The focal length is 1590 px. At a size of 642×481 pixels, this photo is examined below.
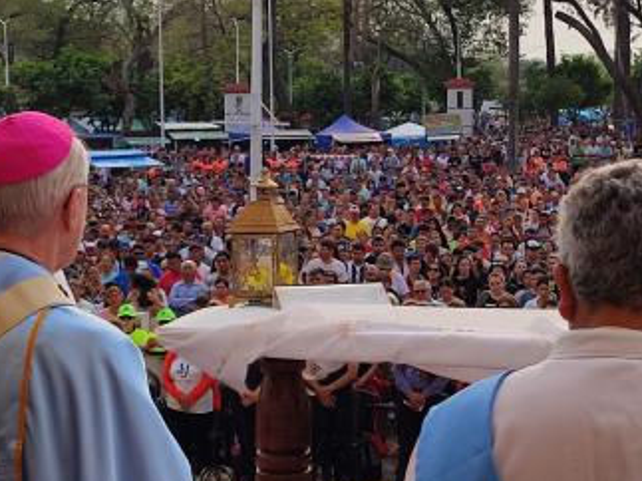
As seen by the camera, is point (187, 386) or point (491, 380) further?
point (187, 386)

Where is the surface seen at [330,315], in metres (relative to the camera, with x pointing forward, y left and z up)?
(6.80, -0.04, -0.32)

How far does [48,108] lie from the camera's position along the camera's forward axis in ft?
182

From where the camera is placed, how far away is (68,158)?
3057 millimetres

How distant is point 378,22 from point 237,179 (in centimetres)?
3176

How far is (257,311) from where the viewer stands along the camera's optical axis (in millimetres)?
7393

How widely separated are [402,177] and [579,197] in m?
31.1

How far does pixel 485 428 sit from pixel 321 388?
8.91 meters

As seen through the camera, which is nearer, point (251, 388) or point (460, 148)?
point (251, 388)

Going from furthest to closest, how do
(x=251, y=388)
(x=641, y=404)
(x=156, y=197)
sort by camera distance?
(x=156, y=197) → (x=251, y=388) → (x=641, y=404)

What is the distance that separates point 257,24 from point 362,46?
5060 cm

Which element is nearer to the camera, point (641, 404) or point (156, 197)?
point (641, 404)

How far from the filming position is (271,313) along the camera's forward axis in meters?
7.21

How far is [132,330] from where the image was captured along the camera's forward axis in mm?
12082

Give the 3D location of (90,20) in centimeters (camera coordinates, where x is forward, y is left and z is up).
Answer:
(6909, 997, 951)

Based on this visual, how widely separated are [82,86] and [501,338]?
49322 millimetres

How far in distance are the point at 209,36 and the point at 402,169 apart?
33480mm

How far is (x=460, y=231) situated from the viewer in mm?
20484

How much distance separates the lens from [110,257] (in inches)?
641

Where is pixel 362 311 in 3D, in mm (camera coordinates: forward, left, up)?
(6863, -181, -305)

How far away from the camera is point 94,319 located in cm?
301

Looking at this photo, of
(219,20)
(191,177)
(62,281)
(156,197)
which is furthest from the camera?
(219,20)

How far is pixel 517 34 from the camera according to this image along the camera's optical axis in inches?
1574
